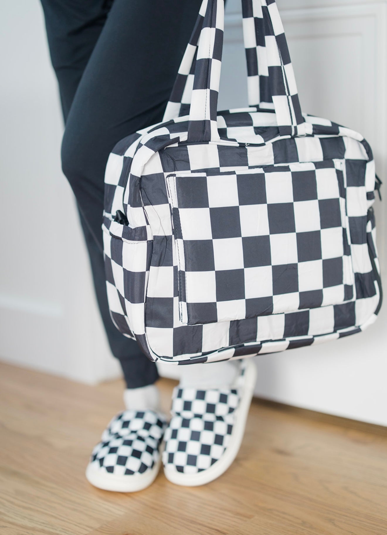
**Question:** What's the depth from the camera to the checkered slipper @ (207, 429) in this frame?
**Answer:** Approx. 114.6cm.

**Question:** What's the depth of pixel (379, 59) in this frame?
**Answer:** Approx. 116.7cm.

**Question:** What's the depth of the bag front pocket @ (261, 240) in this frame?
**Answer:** Approx. 100.6cm.

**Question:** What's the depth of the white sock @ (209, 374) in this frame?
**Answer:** Approx. 117.7cm.

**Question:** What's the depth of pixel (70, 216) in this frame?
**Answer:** Approx. 151.3cm.

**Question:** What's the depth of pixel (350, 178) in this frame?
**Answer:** Approx. 106.9cm.

